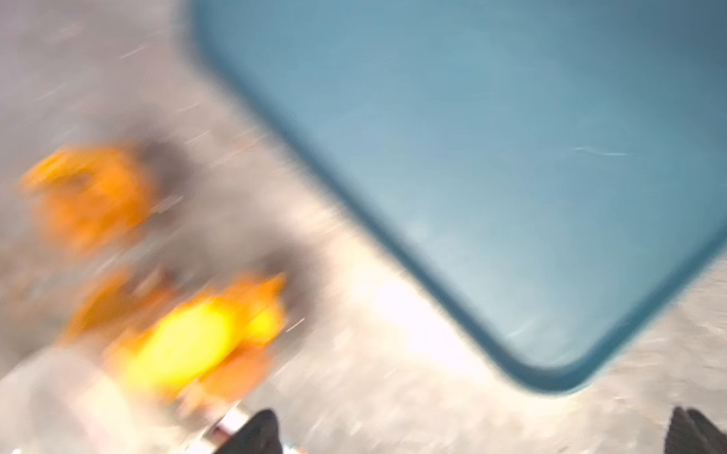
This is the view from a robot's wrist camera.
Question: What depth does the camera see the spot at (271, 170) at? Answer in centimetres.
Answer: 30.3 centimetres.

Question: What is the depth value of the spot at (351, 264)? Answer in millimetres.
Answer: 290 millimetres.

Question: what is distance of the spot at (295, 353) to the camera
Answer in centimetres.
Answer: 32.1 centimetres.

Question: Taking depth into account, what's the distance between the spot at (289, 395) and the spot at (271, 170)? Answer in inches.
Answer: 5.5 inches.

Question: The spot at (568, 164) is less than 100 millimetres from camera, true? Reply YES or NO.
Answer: NO.

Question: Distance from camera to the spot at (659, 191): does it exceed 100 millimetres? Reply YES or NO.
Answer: YES.

